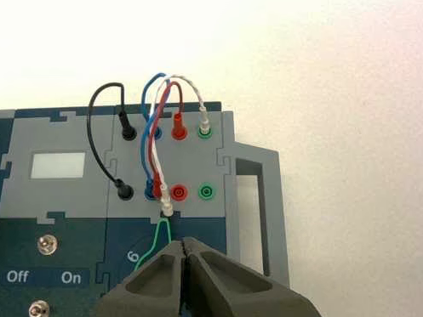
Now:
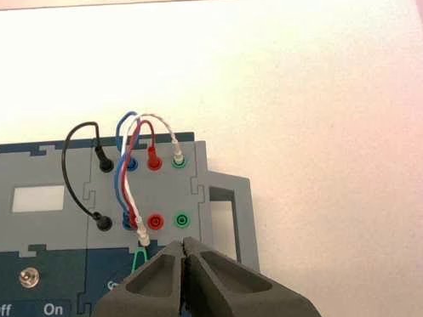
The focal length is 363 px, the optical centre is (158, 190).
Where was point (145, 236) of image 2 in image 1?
[169, 206]
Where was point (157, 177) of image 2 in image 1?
[181, 146]
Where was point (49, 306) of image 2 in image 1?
[67, 274]
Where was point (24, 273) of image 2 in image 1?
[42, 239]
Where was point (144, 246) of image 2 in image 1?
[167, 217]
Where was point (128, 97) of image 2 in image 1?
[150, 67]
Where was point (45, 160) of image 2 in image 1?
[65, 126]
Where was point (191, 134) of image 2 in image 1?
[219, 104]
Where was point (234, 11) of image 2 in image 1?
out of view
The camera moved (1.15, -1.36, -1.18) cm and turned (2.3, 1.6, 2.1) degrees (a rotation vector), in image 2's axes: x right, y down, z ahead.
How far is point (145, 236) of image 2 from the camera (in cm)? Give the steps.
In image 1: (169, 206)
Lens distortion: small
With the camera's turn undone = (169, 206) rotated by (-2.3, -1.6, -2.1) degrees = (160, 220)
Shift in y = 220 − 236 = -16 px
Pixels from centre = 220 − 190 = 30 px
Depth = (focal length × move down − pixels from centre × move ahead) / shift = (363 × (-1.36) − 30 × (-1.18)) / (-16) = (-493.68 − (-35.4)) / (-16) = -458.28 / (-16) = 28.6 cm
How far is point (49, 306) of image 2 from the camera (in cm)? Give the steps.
In image 1: (67, 274)
Lens distortion: small
With the camera's turn undone = (67, 274) rotated by (-2.3, -1.6, -2.1) degrees = (59, 294)
Shift in y = 294 − 306 = -12 px
Pixels from centre = 294 − 190 = 104 px
Depth = (focal length × move down − pixels from centre × move ahead) / shift = (363 × (-1.36) − 104 × (-1.18)) / (-12) = (-493.68 − (-122.72)) / (-12) = -370.96 / (-12) = 30.9 cm
